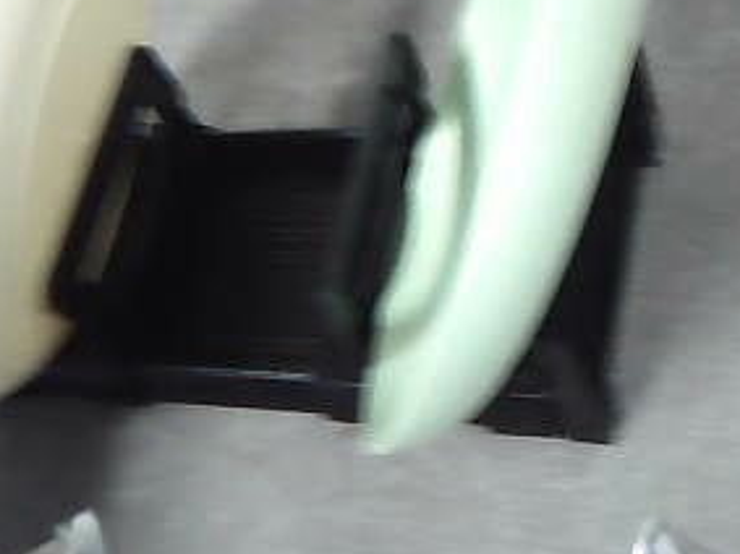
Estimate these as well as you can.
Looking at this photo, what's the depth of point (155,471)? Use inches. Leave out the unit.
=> 16.7
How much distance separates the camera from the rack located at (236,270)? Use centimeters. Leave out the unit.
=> 45.3
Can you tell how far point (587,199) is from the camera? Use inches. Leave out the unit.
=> 10.2
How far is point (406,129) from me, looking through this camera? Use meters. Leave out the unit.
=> 0.406
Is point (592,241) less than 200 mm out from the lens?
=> no
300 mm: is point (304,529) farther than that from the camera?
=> yes
